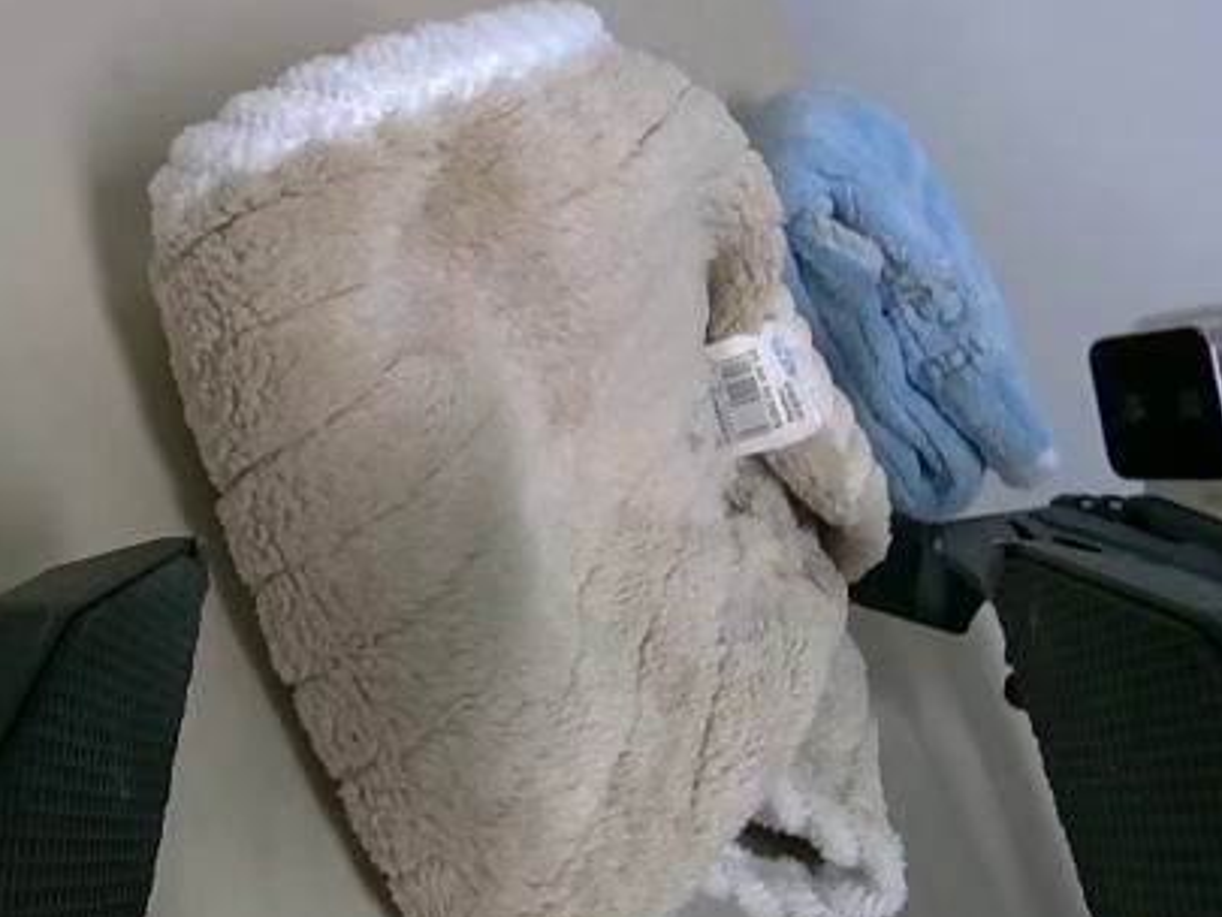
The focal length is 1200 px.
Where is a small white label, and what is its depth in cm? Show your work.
Pixel: (764, 399)
Opposite edges: (741, 336), (780, 447)
Size in the image = √((780 - 741)² + (447 - 336)²) = 118 px
Real size ≈ 2.1 cm
Depth = focal length × real size / size in the image = 1200 × 2.1 / 118 = 21.4 cm
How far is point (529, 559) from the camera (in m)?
0.15
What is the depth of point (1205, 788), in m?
0.07
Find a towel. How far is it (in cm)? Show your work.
Pixel: (451, 251)
Opposite edges: (381, 36), (693, 895)
Size in the image = √((693 - 381)² + (895 - 36)²) = 914 px
Real size ≈ 12.1 cm
Depth = focal length × real size / size in the image = 1200 × 12.1 / 914 = 15.9 cm
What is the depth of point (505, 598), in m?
0.15
